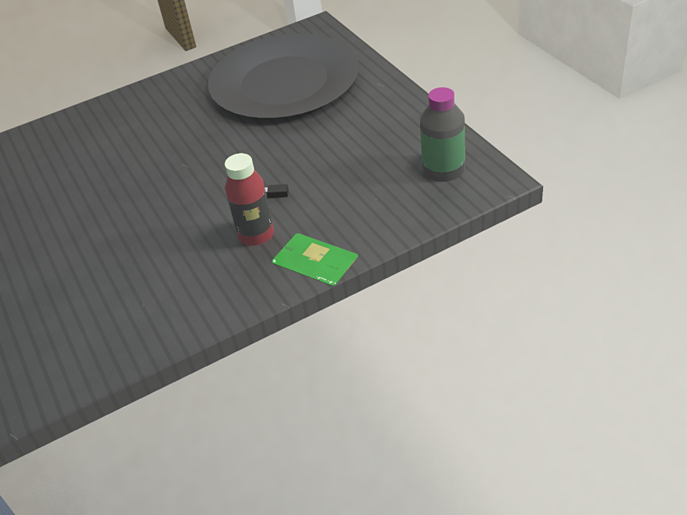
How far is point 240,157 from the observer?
0.935 meters

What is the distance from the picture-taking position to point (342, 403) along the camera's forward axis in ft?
6.347

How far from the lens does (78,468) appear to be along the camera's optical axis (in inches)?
74.23

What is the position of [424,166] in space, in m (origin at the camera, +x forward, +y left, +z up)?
(1.037, -0.100, 0.112)

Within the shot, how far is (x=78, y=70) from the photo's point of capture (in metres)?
3.130

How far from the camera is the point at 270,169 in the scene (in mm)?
1089

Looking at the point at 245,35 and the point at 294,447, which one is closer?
the point at 294,447

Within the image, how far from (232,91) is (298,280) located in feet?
1.295

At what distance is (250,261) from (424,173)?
9.69 inches

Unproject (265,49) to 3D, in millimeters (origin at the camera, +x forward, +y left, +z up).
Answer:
(1283, 118, 316)

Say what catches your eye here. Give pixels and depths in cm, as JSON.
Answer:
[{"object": "card", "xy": [315, 259], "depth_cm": 96.1}]

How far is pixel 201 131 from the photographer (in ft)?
3.823

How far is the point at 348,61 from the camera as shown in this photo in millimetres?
1229

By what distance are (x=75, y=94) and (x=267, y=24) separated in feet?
2.507

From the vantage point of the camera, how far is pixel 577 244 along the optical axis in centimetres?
221.5

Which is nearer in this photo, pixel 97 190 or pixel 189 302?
pixel 189 302

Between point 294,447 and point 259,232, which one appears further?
point 294,447

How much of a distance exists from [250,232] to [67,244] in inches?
9.25
